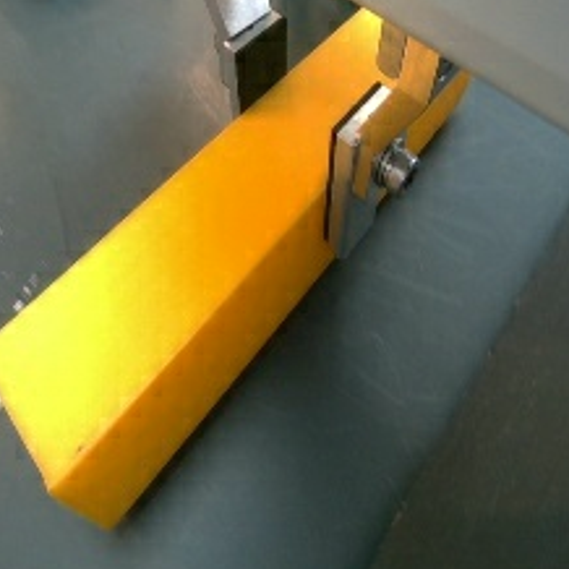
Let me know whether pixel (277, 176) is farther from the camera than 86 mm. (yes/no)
yes
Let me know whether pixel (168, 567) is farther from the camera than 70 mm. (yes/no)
yes
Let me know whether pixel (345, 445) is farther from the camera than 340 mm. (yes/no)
no
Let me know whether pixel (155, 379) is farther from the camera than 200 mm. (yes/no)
no
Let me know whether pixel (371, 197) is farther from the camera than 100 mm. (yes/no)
yes
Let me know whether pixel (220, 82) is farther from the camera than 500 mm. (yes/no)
no
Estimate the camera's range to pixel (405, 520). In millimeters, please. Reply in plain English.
Estimated at 118 mm.
